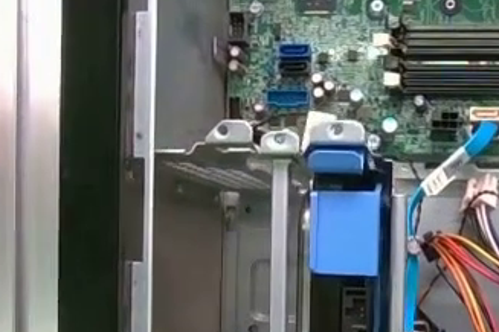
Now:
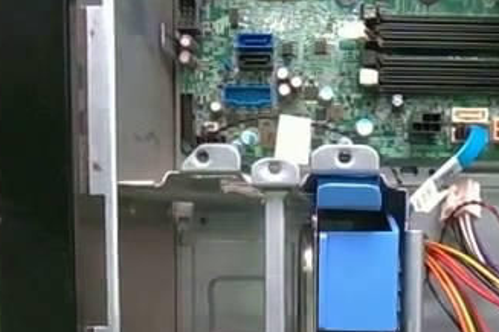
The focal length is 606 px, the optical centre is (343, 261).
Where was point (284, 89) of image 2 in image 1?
[318, 91]
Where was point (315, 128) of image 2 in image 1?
hidden
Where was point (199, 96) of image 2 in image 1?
[245, 99]
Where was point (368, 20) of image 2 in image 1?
[393, 30]
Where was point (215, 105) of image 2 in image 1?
[258, 107]
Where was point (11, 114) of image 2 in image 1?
[76, 94]
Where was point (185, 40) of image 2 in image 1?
[234, 51]
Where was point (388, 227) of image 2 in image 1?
[372, 189]
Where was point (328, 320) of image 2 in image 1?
[317, 264]
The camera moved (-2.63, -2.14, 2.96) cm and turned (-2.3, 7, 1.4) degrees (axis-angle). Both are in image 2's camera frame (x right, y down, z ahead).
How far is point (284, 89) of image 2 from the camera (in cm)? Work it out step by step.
In image 1: (318, 91)
Lens distortion: small
Corrected for the turn = (318, 91) rotated by (2.3, -7, -1.4) degrees = (238, 64)
Shift in x = 238 - 284 = -46 px
Pixels from centre = 238 - 343 = -105 px
Depth = (focal length * move right - pixels from centre * move ahead) / shift = (606 * (-2.63) - (-105) * 2.96) / (-46) = (-1593.78 - (-310.8)) / (-46) = -1282.98 / (-46) = 27.9 cm
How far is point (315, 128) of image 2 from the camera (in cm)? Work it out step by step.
In image 1: hidden, so can't triangulate
Estimated depth ~ 29.3 cm
